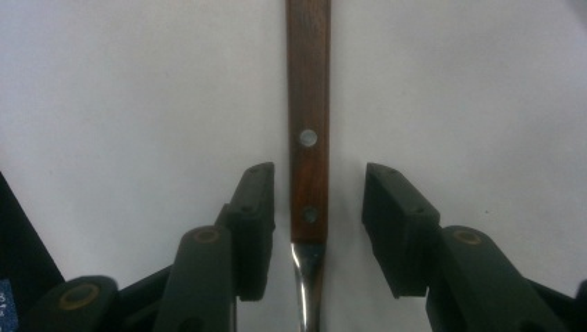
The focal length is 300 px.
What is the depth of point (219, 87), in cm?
11.8
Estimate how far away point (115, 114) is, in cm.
12.1
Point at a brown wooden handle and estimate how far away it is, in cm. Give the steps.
Position in the image: (312, 24)
Opposite edges: (290, 121), (327, 121)
Apparent size = 327 - 290 = 37 px
Real size ≈ 1.1 cm
Depth = focal length * real size / apparent size = 300 * 1.1 / 37 = 8.9 cm
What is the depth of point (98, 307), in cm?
5.0
